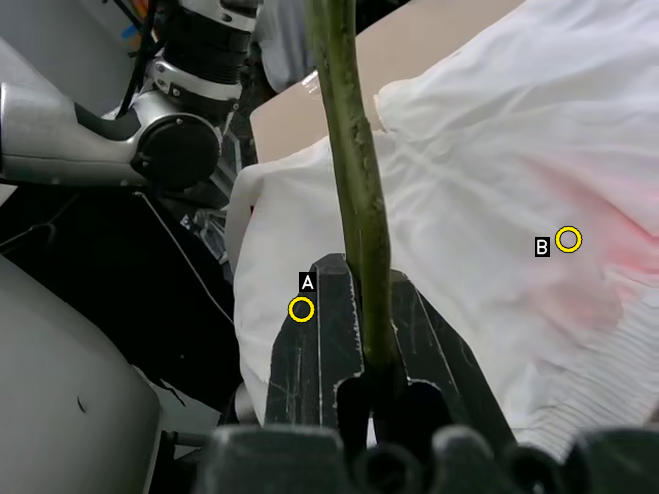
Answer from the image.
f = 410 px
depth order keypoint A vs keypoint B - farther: keypoint B
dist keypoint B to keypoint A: 19.5 cm
